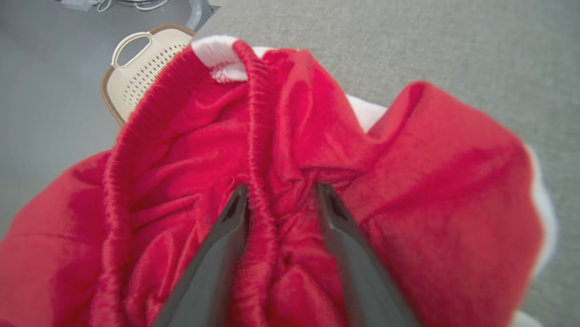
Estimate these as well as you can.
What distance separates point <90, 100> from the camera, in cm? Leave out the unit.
66.4

